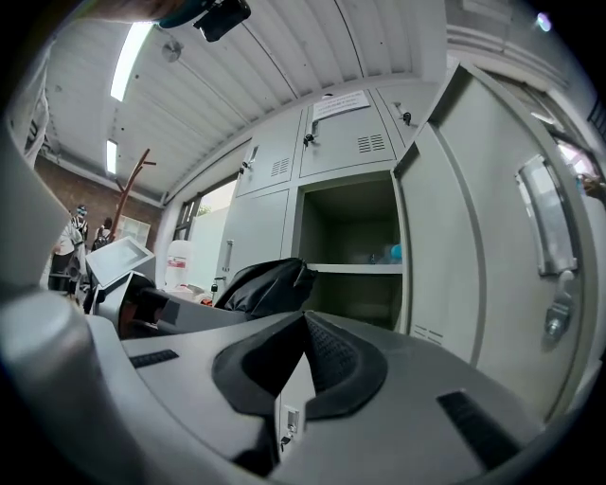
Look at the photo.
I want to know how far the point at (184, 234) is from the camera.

Around 266.1 cm

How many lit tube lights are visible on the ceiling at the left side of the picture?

Two lit tube lights are visible there.

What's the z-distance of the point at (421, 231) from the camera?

Around 20.9 cm

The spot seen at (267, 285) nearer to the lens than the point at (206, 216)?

Yes

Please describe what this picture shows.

The picture is a wide-angle view, past a gripper with black-lined jaws, of grey metal lockers with one door standing open, a black bag-like item in front of them, and people in the background on the left.

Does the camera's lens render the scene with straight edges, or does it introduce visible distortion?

The image shows strong fisheye distortion, with straight edges appearing curved and the corners darkened.

